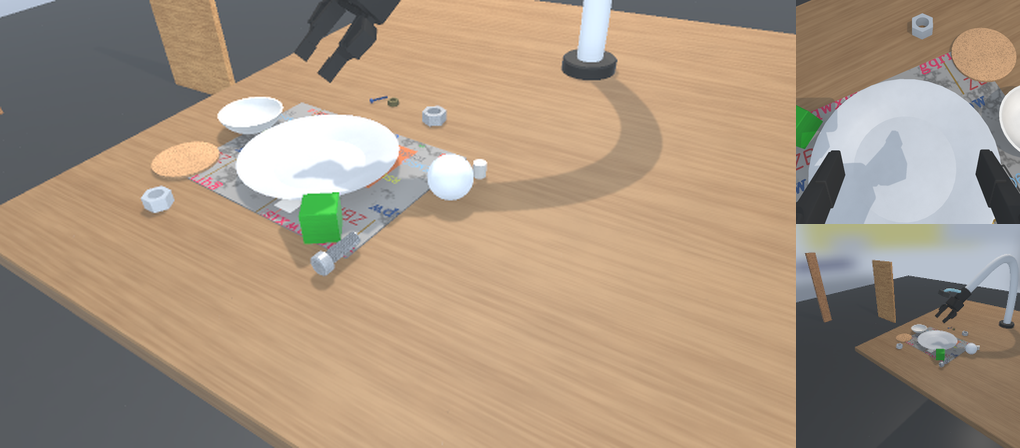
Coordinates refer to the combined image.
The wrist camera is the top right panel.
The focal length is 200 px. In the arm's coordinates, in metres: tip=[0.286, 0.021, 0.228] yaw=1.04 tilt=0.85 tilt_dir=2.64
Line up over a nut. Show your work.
Nut: at (922, 21)
Spot straight below the gripper: (913, 175)
Offset right in the image ≈ 0.017 m
Offset up in the image ≈ 0.234 m
Image right, in the arm's axes = (cos(yaw), sin(yaw)) = (cos(1.04), sin(1.04)) = (0.506, 0.862)
Image up, in the arm's axes = (-sin(yaw), cos(yaw)) = (-0.862, 0.506)
Move = offset right * image right + offset up * image up = 0.017 * (0.506, 0.862) + 0.234 * (-0.862, 0.506) = (-0.193, 0.133) m
New position = tip + move = (0.286, 0.021) + (-0.193, 0.133) = (0.093, 0.154) m
Distance to move = sqrt((-0.193)^2 + 0.133^2) = 0.234 m
Lined up to begin with (within 0.02 m)? 0.234 >= 0.02, so no
